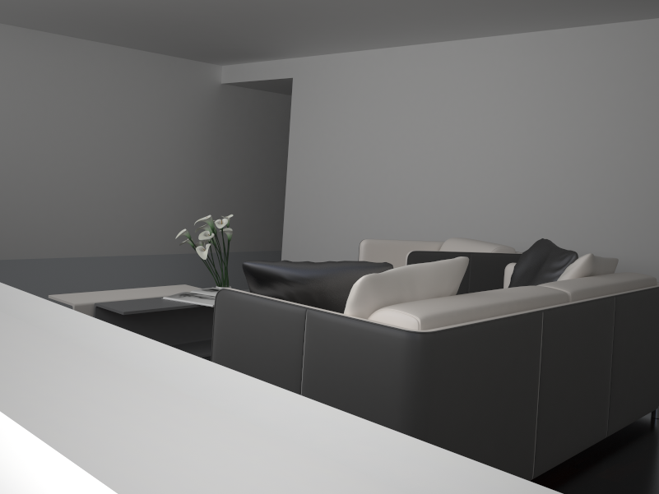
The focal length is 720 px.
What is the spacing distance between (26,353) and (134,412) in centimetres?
16

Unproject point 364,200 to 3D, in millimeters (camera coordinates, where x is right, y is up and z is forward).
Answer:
(377, 496, 7748)

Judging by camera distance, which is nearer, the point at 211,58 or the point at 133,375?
the point at 133,375

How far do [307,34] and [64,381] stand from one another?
685 centimetres

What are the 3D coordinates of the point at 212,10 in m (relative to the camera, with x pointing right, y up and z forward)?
(-1.02, 2.08, 6.16)

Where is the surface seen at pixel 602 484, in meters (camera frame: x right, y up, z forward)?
(1.02, -0.88, 2.86)

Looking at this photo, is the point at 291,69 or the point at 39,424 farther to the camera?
the point at 291,69

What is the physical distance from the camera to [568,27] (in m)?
6.09

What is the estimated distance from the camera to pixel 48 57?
7724 mm

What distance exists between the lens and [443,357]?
85.8 inches

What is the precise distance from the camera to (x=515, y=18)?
587 cm

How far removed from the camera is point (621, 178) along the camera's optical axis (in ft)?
19.2

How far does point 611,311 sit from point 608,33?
356 centimetres

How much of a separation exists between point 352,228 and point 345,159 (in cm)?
77

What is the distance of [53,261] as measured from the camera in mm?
7797

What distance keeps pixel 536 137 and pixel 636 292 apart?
323 cm

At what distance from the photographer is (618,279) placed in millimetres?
3410

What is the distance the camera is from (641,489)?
2839 millimetres

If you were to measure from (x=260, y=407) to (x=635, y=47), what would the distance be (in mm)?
5909

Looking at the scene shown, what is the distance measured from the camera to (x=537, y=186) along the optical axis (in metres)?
6.37

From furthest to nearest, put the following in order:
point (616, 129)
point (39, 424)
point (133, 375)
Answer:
point (616, 129) > point (133, 375) > point (39, 424)

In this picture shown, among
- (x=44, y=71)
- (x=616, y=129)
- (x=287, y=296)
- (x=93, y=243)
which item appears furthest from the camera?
(x=93, y=243)
